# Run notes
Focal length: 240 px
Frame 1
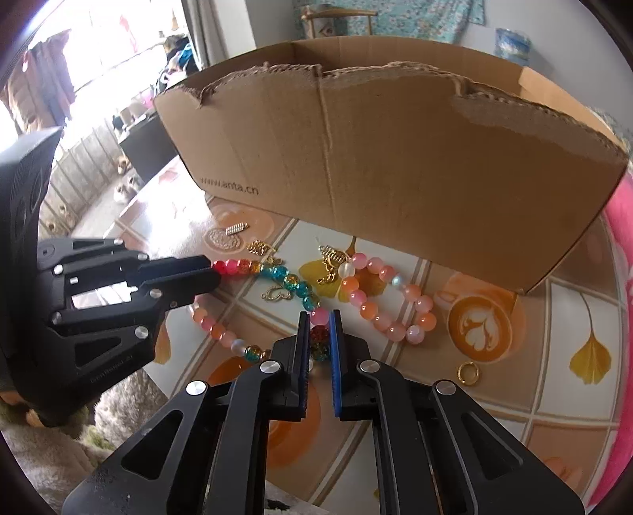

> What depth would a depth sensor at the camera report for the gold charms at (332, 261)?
16.5cm
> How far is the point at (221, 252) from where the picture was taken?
18.3cm
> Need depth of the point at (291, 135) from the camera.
11.8cm
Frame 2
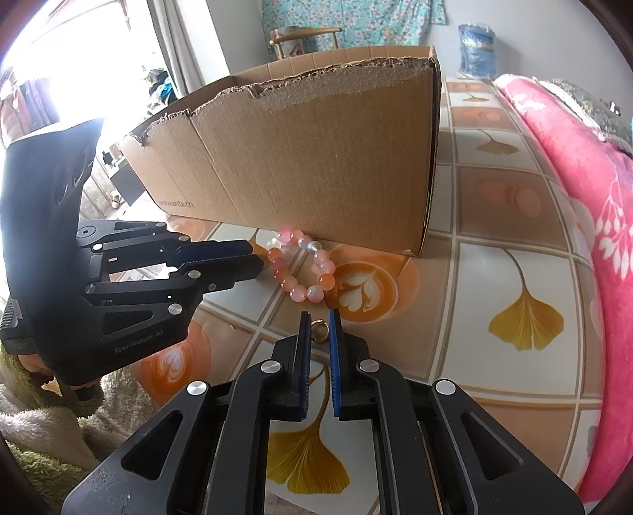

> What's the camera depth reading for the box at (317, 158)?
11.6cm
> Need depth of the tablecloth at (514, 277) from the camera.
11.6cm
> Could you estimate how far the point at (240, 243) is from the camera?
15.3cm
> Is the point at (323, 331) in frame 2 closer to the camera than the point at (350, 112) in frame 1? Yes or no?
No
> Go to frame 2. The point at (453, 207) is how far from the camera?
16.4cm
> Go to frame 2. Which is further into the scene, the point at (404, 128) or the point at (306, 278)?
The point at (306, 278)
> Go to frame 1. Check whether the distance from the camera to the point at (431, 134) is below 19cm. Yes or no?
Yes
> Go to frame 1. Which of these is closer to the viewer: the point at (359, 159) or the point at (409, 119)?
The point at (409, 119)
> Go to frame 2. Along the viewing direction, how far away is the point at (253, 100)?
9.7cm
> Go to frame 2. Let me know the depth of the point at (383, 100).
7.8cm
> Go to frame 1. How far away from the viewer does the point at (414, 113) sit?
7.7cm
